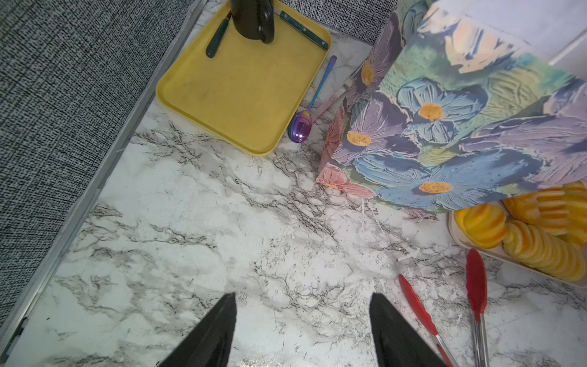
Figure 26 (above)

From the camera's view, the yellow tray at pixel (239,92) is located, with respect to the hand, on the left.
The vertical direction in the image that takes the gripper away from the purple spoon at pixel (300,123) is down.
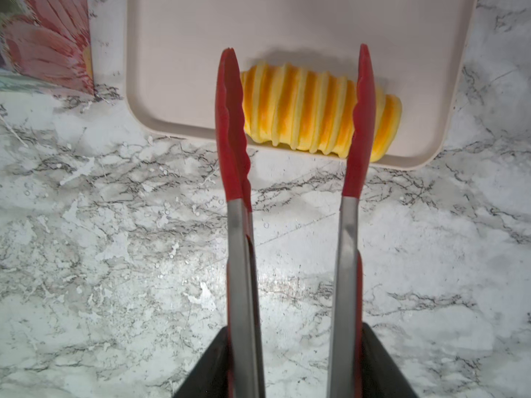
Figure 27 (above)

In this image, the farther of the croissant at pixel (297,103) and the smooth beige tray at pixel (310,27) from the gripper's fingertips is the smooth beige tray.
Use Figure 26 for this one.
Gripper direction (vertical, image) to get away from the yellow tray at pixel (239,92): down.
